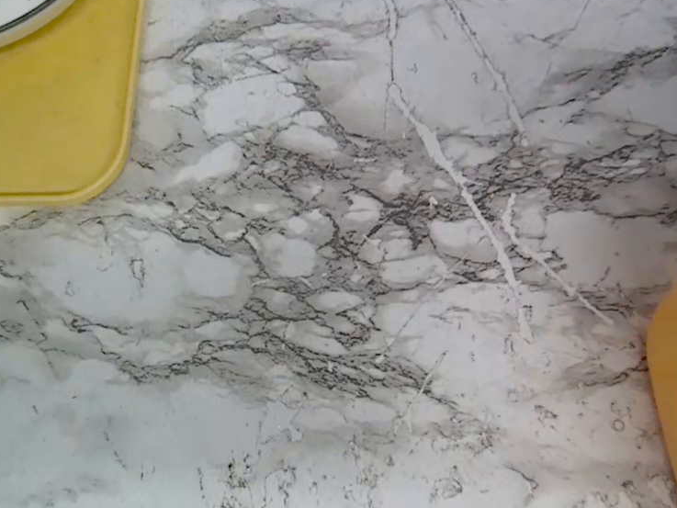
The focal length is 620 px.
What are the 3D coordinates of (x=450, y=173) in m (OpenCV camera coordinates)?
(0.056, -0.037, 0.339)

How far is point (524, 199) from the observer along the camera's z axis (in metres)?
0.334

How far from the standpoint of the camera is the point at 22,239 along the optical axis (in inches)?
12.53

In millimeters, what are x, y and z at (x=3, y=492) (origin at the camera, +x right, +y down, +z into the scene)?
(-160, 106, 265)

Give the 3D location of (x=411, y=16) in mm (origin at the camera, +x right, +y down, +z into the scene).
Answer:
(39, -125, 379)

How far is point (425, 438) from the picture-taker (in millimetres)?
283

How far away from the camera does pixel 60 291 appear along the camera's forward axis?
30.7 centimetres

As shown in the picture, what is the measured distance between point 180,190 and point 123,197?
3.2 cm

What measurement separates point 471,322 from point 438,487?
76 mm

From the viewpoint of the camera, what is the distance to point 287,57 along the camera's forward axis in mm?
368

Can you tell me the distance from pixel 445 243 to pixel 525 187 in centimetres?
5.1

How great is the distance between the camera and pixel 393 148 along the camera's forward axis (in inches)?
13.55

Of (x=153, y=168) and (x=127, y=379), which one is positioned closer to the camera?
(x=127, y=379)

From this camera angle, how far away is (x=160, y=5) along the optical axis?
1.256ft

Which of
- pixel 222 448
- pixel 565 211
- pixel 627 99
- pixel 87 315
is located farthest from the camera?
pixel 627 99

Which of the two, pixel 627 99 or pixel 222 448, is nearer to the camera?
pixel 222 448

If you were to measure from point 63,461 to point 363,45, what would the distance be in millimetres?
267

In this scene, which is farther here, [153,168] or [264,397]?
[153,168]

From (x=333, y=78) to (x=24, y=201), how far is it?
0.601 feet

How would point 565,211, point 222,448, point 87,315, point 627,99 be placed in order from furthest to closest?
point 627,99 → point 565,211 → point 87,315 → point 222,448

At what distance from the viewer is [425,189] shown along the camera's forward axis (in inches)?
13.19

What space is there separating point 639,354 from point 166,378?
0.223m

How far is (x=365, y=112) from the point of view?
0.353 meters
